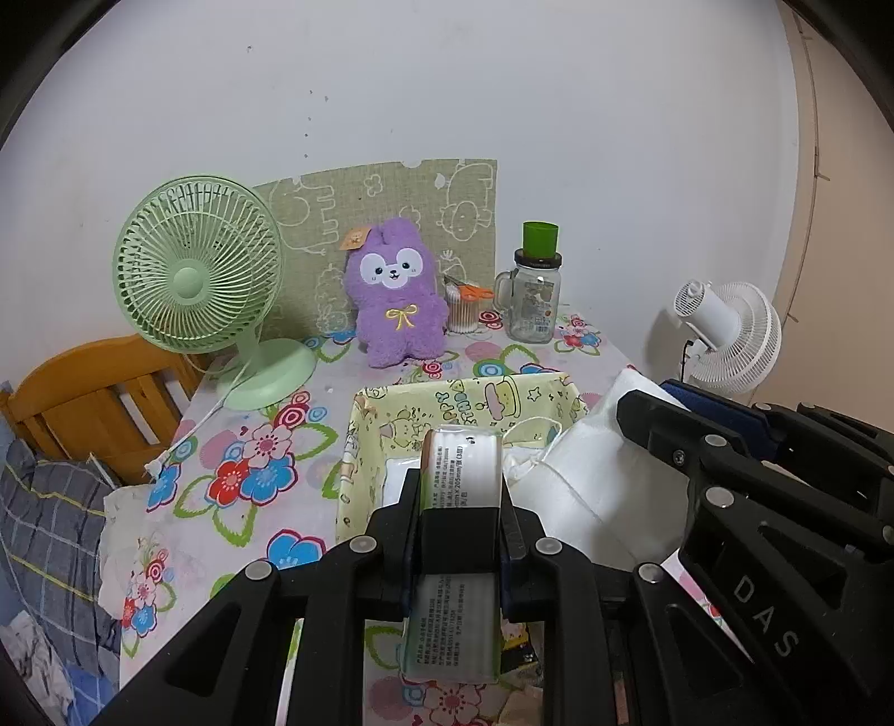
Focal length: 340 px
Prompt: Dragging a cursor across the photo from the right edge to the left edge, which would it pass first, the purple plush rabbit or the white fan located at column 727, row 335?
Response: the white fan

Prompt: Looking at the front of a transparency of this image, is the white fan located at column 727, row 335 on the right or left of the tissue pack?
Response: right

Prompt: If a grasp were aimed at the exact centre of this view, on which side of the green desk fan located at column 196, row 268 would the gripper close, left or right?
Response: right

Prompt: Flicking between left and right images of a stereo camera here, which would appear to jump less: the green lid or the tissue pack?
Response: the green lid

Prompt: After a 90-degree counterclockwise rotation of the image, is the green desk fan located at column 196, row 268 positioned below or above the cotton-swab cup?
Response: below

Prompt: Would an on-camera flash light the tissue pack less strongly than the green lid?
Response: no

